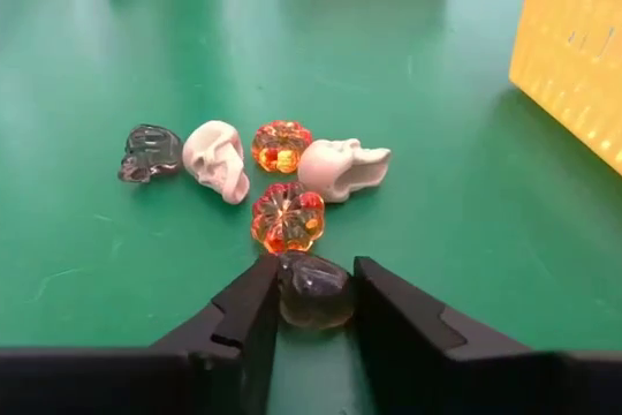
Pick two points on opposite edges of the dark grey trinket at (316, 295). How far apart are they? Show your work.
Physical size: about 1.8 cm
Edge pixels: (316, 256), (316, 329)
Size in pixels = 329 - 256 = 73 px
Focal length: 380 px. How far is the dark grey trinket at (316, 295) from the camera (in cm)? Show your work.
Distance from the camera = focal length * physical size / size in pixels = 380 * 1.8 / 73 = 9.4 cm
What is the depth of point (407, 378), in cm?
6.7
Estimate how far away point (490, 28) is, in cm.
22.1
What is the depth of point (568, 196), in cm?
13.0
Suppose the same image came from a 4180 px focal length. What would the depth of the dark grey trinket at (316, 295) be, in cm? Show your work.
Distance from the camera = focal length * physical size / size in pixels = 4180 * 1.8 / 73 = 103.1 cm
